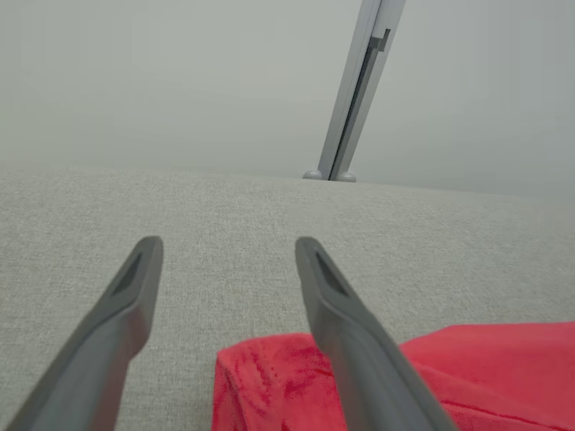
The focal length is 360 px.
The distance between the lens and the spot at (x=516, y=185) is 832mm.
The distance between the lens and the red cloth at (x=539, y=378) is 202mm.
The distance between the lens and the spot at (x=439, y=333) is 223mm.
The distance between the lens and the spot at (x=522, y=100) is 717mm.
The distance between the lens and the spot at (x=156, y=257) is 92mm.
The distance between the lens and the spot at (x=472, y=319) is 251mm.
